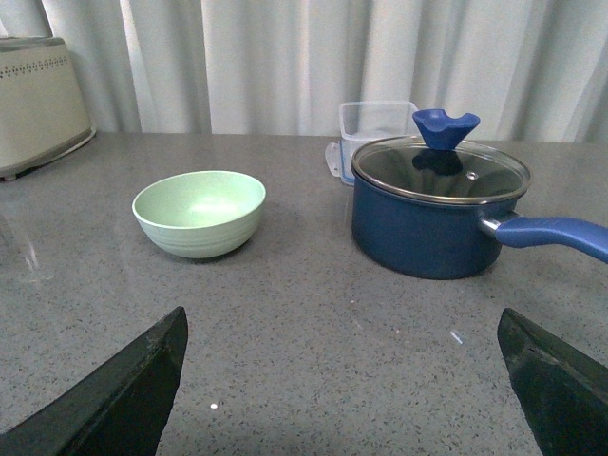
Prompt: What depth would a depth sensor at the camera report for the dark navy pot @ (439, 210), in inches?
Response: About 12.6 inches

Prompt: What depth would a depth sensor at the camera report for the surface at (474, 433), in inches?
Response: About 9.1 inches

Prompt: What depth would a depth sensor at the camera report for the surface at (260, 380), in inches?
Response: About 10.4 inches

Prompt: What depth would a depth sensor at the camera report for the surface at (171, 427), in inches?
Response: About 9.3 inches

